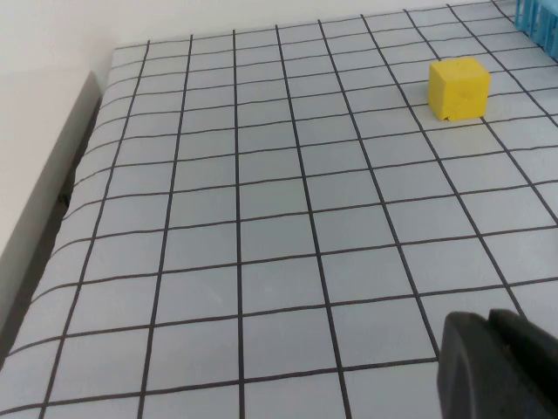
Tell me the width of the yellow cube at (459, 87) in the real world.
About 4.8 cm.
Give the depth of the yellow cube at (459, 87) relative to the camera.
About 42.4 cm.
